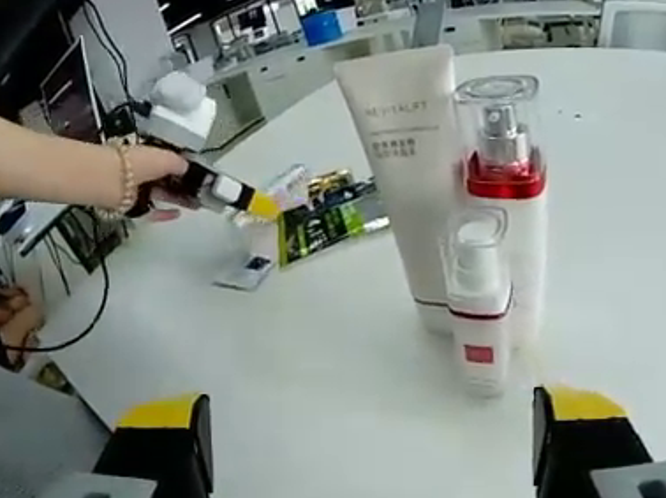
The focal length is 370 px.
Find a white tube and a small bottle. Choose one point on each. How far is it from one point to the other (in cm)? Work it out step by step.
White tube: at (397, 92), depth ≈ 16.6 cm
Small bottle: at (478, 285), depth ≈ 15.1 cm
Gap in the image plane ≈ 9.5 cm
Depth gap = 16.6 - 15.1 = 1.5 cm
Straight-line distance = √(gap in the image plane² + depth gap²) = √(9.5² + 1.5²) = 9.6 cm
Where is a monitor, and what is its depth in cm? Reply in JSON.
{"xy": [71, 109], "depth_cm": 53.9}
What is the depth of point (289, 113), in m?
0.922
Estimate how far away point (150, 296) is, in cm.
39.6
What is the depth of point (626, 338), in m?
0.197
